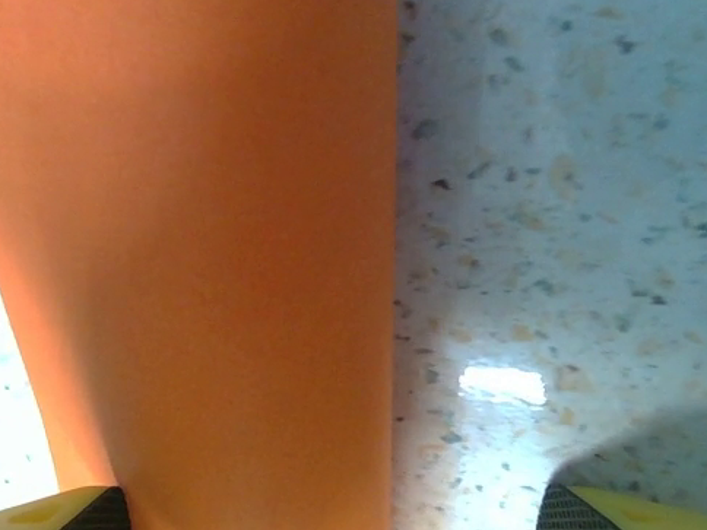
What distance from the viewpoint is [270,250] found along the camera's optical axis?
75mm

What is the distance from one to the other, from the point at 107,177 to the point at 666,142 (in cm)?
7.0

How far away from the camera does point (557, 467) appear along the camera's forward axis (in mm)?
89

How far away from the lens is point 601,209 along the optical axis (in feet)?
0.25

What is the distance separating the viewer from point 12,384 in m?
0.15

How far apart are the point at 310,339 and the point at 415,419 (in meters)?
0.03

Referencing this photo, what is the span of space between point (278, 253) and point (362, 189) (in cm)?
1.5

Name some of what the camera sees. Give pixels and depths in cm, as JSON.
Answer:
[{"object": "paper", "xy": [195, 267], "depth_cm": 7.5}]

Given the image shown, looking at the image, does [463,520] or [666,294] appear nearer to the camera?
[666,294]

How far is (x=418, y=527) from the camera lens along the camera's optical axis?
0.343ft

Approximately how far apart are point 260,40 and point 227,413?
50 mm

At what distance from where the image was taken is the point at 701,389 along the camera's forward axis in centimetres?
7.7

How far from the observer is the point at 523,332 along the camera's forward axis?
0.281ft

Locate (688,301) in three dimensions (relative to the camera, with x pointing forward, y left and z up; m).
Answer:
(0.075, -0.043, -0.005)

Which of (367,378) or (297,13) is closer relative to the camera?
(297,13)

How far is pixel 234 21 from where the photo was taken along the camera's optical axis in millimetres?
67

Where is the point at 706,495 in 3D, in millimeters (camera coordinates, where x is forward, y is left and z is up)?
(81, -50, -33)
